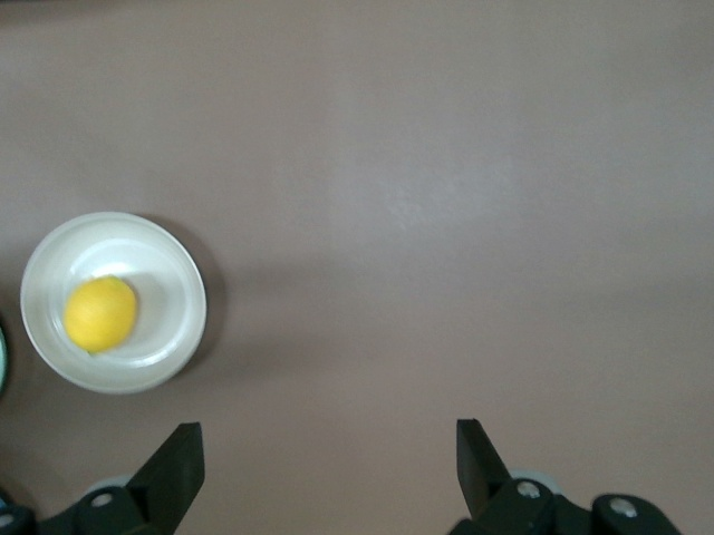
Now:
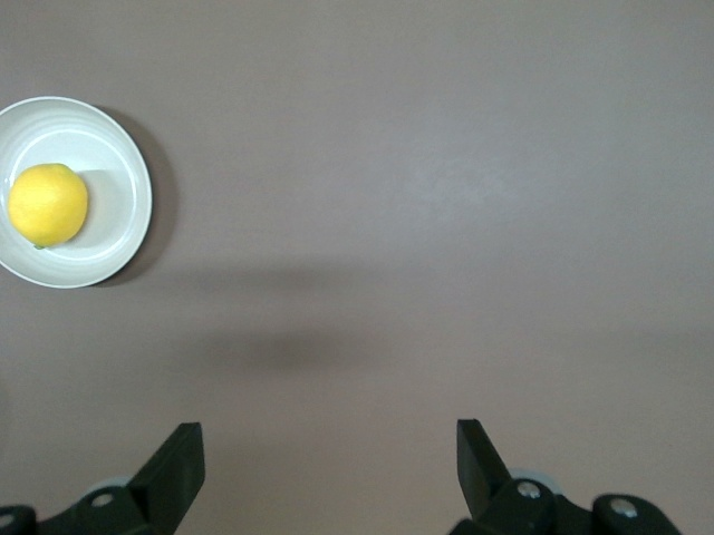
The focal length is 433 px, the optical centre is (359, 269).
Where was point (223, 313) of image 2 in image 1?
[278, 395]
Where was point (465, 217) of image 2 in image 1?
[491, 284]
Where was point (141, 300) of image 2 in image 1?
[198, 392]
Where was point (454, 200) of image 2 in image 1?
[480, 270]
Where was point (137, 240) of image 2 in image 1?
[194, 338]
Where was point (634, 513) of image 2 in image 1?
on the gripper
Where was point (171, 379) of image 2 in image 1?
[233, 463]
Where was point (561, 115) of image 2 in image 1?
[564, 187]
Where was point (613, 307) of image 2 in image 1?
[626, 348]
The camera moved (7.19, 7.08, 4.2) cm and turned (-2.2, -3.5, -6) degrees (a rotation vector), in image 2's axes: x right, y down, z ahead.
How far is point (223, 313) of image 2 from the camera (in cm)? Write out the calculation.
Match in image 1: (278, 395)
Lens distortion: small
Corrected for the turn = (278, 395) rotated by (2.2, 3.5, 6) degrees = (294, 368)
Shift in x = 294 - 223 = 71 px
Pixels from centre = 294 - 359 = -65 px
Depth = (focal length × move right - pixels from centre × move ahead) / shift = (433 × 7.19 - (-65) × 4.2) / 71 = (3113.27 - (-273)) / 71 = 3386.27 / 71 = 47.7 cm
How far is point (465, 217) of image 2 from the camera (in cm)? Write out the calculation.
Match in image 1: (491, 284)
Lens distortion: small
Corrected for the turn = (491, 284) rotated by (2.2, 3.5, 6) degrees = (519, 283)
Shift in y = 283 - 217 = 66 px
Pixels from centre = 283 - 269 = 14 px
Depth = (focal length × move down - pixels from centre × move ahead) / shift = (433 × 7.08 - 14 × 4.2) / 66 = (3065.64 - 58.8) / 66 = 3006.84 / 66 = 45.6 cm
